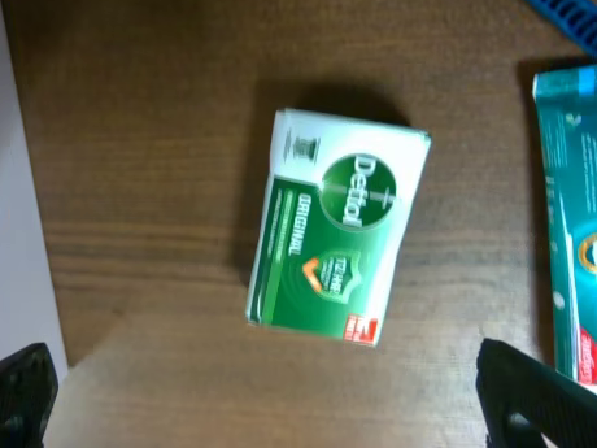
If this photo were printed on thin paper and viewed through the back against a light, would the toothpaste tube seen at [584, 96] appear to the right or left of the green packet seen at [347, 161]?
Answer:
left
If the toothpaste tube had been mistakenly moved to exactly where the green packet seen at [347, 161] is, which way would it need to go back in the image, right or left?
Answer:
right
